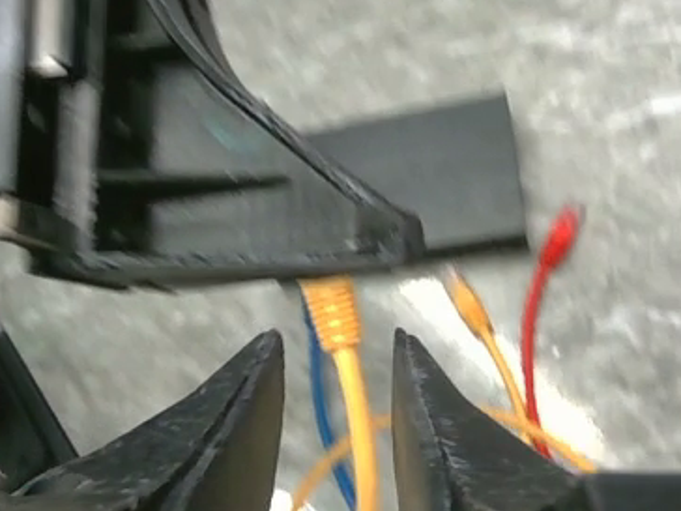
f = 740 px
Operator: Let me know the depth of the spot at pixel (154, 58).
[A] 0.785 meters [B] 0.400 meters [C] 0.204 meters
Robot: C
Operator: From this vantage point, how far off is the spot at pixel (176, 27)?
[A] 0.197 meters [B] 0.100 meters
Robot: A
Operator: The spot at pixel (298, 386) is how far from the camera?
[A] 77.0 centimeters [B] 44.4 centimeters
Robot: B
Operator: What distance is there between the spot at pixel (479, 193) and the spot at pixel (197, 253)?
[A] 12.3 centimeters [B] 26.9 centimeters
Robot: B
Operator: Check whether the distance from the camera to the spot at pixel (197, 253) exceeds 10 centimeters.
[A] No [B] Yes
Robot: B
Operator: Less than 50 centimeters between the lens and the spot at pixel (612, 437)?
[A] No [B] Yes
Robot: B
